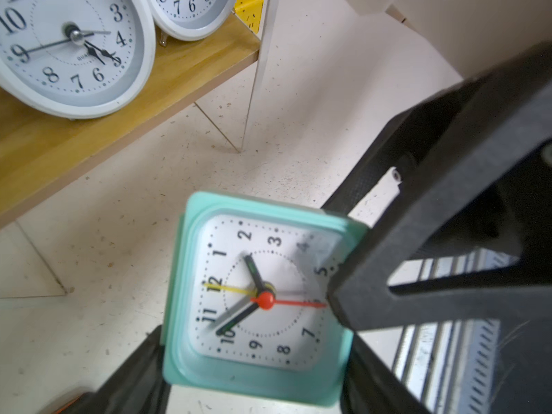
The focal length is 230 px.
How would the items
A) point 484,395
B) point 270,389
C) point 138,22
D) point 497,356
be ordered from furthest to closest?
point 497,356, point 484,395, point 138,22, point 270,389

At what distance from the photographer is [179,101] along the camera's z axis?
164 mm

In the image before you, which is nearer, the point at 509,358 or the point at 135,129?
the point at 135,129

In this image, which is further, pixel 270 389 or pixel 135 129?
pixel 135 129

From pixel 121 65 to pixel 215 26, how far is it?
7.8cm

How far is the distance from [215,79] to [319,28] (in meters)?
0.39

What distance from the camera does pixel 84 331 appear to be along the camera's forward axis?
0.756 ft

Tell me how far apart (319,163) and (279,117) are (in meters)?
0.10

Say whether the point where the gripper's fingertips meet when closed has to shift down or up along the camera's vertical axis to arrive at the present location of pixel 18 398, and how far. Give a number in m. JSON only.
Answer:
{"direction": "down", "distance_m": 0.126}

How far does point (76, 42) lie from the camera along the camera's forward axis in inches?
4.33

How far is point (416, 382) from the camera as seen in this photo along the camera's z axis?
0.31 m

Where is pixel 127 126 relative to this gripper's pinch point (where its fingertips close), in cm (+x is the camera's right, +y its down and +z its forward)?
(-9.2, -10.2, 5.3)

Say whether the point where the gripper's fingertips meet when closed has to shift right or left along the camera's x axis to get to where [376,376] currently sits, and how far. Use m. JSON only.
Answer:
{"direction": "right", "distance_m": 0.038}

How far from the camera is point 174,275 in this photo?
0.07m

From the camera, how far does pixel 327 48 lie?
45.2 centimetres

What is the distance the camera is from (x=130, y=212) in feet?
0.91

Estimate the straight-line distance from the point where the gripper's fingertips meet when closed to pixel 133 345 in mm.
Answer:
226

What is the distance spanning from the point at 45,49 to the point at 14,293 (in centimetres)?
26.2

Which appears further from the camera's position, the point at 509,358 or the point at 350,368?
the point at 509,358

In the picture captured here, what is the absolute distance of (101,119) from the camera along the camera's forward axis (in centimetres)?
14.4

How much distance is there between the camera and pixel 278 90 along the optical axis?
0.39 metres

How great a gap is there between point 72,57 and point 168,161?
19.9 centimetres

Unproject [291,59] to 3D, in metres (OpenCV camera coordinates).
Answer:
(0.025, -0.250, 0.421)

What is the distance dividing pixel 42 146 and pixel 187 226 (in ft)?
0.47

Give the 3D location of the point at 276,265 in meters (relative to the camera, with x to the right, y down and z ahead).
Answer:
(0.000, 0.016, 0.069)

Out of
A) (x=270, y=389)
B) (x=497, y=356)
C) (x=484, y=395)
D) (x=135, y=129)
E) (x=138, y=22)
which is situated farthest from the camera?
(x=497, y=356)

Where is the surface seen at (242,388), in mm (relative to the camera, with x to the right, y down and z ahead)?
(-10, 50, 68)
